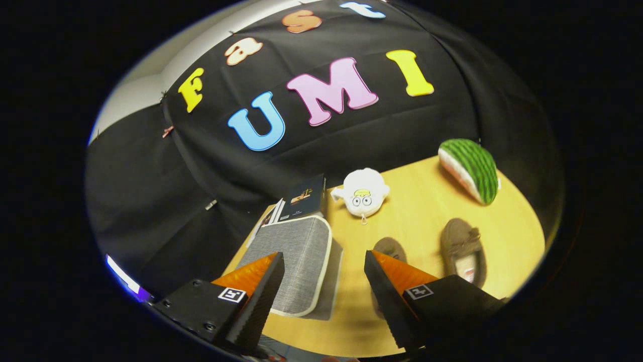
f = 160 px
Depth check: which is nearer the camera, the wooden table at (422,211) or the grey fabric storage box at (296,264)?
grey fabric storage box
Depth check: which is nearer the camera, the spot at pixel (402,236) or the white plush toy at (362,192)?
spot at pixel (402,236)
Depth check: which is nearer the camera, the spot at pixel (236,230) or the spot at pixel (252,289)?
spot at pixel (252,289)
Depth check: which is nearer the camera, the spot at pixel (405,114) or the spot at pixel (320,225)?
spot at pixel (320,225)
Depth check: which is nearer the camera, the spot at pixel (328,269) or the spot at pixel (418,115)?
spot at pixel (328,269)
